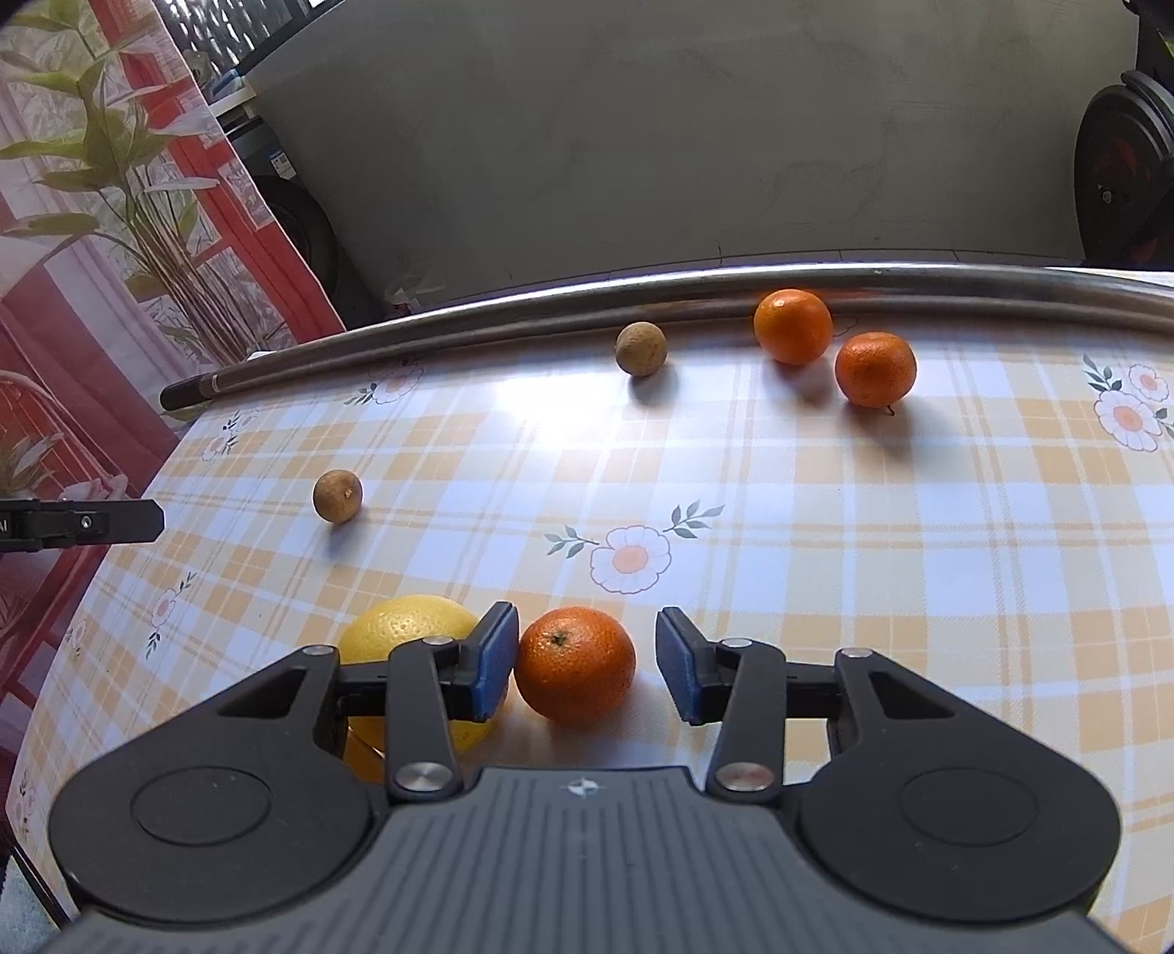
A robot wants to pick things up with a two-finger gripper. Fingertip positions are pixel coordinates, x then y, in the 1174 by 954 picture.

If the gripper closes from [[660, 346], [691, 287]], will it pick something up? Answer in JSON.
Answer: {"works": false, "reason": "finger_hits_object"}

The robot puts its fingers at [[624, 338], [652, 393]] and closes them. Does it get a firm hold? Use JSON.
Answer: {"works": true}

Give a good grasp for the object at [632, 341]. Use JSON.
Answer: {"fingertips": [[619, 398], [667, 327]]}

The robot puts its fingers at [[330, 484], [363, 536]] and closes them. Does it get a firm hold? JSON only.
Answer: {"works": true}

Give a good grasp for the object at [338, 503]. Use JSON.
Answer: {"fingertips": [[311, 543], [385, 471]]}

